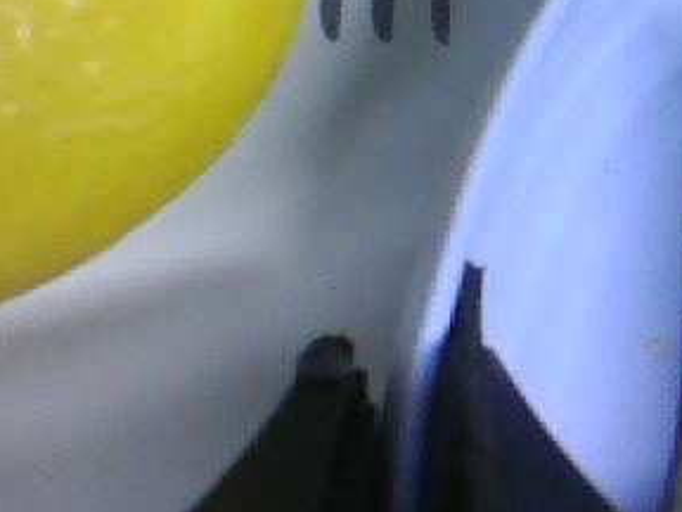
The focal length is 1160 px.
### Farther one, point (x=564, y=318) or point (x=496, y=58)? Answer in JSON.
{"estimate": "point (x=496, y=58)"}

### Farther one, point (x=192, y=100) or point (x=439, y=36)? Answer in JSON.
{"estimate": "point (x=439, y=36)"}

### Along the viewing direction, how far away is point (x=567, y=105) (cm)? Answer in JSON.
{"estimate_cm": 17.2}

